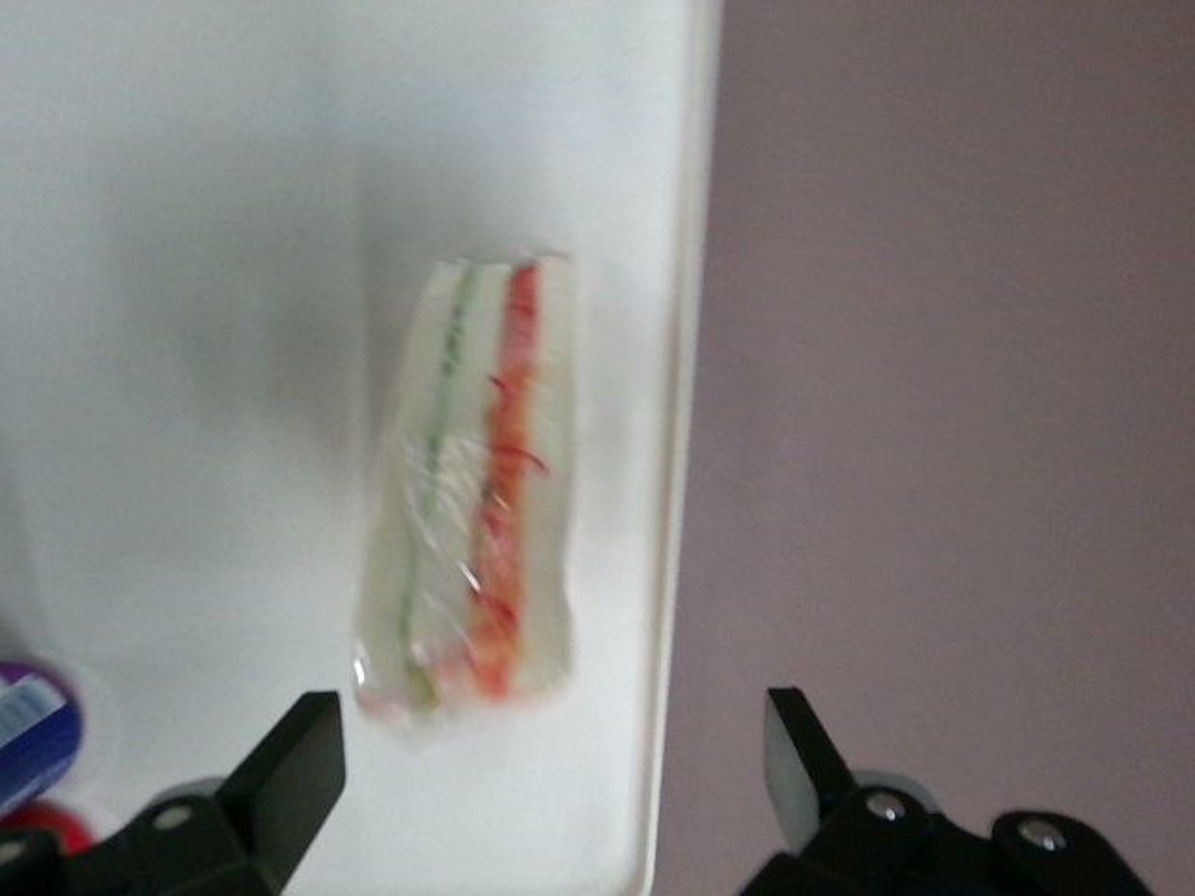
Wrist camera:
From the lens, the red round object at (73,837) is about 25.9 cm away.
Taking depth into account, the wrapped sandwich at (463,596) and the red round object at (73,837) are 19.8 cm apart.
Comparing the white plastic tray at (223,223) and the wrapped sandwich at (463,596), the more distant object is the white plastic tray.
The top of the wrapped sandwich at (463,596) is 7.6 cm above the table.
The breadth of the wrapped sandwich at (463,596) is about 5.4 cm.
